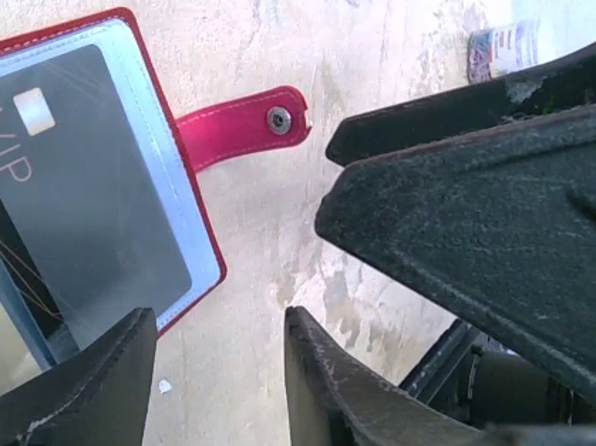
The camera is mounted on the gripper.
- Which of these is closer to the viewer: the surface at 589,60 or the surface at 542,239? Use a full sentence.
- Weighing the surface at 589,60 against the surface at 542,239 for camera distance, the nearer is the surface at 542,239.
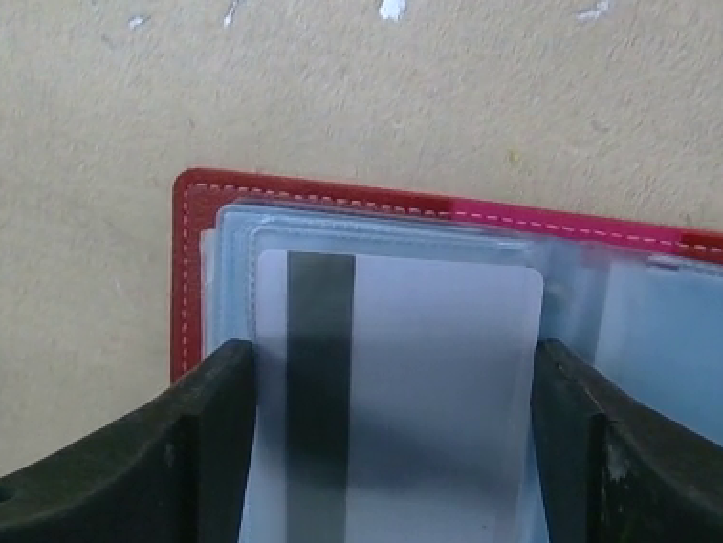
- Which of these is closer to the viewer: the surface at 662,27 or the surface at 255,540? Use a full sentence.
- Weighing the surface at 662,27 against the surface at 255,540 for camera distance, the nearer is the surface at 662,27.
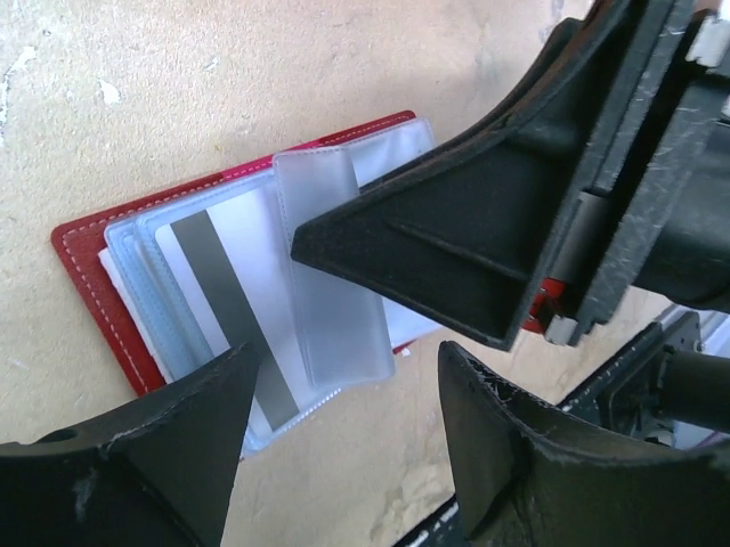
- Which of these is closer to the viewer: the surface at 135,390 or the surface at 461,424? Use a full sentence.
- Weighing the surface at 135,390 against the surface at 461,424 for camera distance, the nearer is the surface at 461,424.
